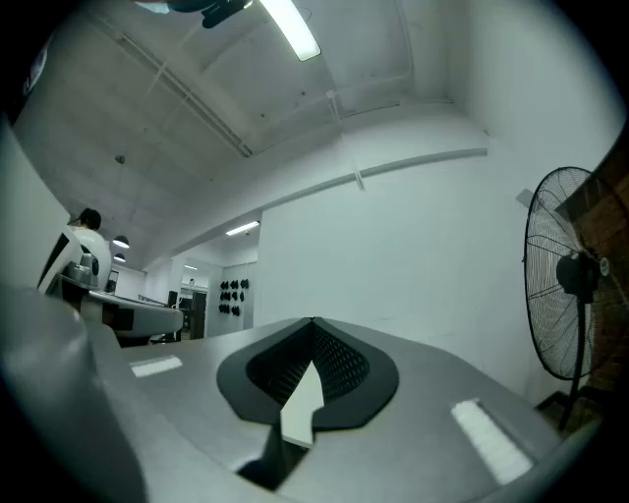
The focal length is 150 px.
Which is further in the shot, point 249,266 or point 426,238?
point 249,266

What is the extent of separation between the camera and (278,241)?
1322 millimetres

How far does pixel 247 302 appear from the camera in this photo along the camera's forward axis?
142.23 inches

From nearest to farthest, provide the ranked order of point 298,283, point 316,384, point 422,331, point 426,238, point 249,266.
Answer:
point 316,384, point 422,331, point 426,238, point 298,283, point 249,266

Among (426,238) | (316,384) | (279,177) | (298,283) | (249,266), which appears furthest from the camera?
(249,266)

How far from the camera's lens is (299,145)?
1.69m

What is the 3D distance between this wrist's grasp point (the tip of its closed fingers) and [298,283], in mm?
1014

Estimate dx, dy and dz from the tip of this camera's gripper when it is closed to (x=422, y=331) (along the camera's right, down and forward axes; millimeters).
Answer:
(604, 420, 546)

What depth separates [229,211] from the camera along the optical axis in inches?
72.57

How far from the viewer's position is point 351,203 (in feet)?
3.70

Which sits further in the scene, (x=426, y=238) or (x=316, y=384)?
(x=426, y=238)

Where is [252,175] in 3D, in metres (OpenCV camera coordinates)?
(-0.905, -1.031, 1.925)

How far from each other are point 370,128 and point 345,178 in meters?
0.76

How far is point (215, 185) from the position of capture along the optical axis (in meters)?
2.52

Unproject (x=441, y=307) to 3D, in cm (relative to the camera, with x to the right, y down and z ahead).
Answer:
(71.3, 33.9, 64.9)

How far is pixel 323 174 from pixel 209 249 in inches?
180.76

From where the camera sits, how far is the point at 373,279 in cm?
87.5

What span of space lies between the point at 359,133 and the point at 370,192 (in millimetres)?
815

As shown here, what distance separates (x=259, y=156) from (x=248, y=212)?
111.1 centimetres

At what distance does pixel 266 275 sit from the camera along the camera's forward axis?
1247 millimetres

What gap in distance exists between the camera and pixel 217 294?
418.2 centimetres

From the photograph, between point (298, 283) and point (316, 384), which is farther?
point (298, 283)

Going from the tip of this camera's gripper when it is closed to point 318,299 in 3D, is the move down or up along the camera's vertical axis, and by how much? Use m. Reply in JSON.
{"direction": "down", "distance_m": 0.306}

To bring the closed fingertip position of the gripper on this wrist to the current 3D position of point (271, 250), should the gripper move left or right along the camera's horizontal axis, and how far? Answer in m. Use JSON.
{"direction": "left", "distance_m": 0.387}

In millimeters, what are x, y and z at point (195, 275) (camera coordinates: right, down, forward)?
(-3896, 941, 4013)

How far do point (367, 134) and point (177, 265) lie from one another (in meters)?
5.40

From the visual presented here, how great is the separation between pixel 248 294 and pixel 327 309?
11.291 feet
